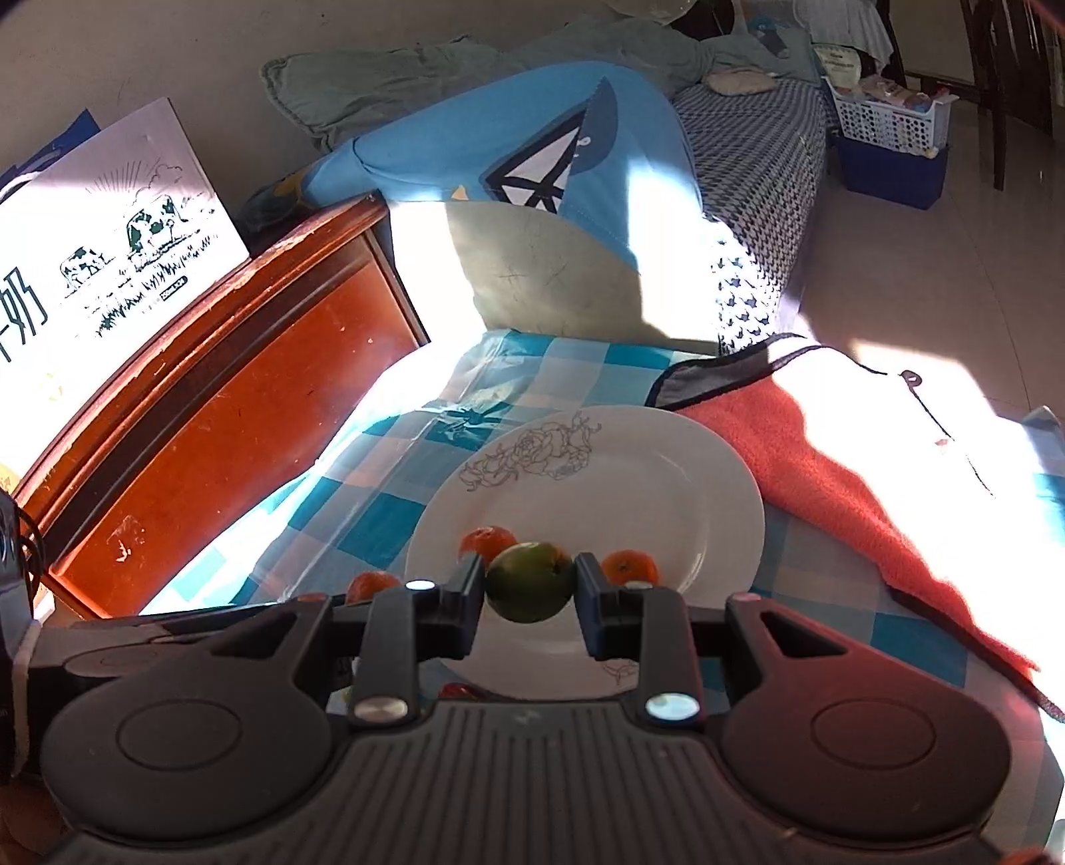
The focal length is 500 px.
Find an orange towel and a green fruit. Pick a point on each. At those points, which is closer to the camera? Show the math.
Orange towel: at (833, 460), depth ≈ 23.5 cm
Green fruit: at (531, 581), depth ≈ 13.3 cm
Compare the depths: 13.3 < 23.5
Answer: green fruit
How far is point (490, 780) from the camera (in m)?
0.045
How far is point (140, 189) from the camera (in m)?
0.287
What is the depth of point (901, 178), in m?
1.033
